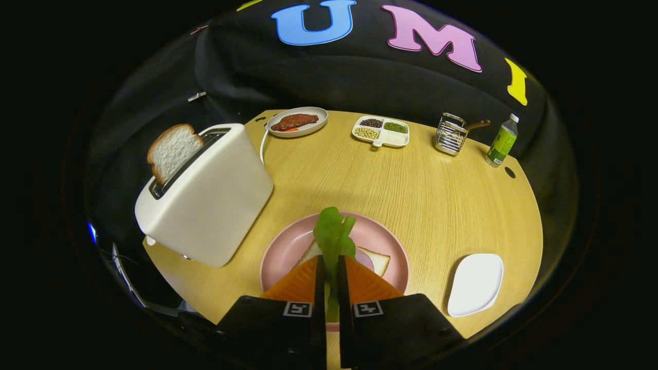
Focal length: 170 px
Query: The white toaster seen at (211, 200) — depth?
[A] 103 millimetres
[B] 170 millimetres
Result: [B] 170 millimetres
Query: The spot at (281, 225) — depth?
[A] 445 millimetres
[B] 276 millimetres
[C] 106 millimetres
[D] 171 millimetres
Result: [B] 276 millimetres
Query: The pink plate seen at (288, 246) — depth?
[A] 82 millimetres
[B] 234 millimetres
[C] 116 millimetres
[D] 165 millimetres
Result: [B] 234 millimetres
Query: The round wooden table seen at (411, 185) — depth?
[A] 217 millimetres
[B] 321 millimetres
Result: [B] 321 millimetres
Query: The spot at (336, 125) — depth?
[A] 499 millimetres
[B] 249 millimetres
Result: [A] 499 millimetres
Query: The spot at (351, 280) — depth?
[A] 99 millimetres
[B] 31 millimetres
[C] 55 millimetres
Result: [A] 99 millimetres
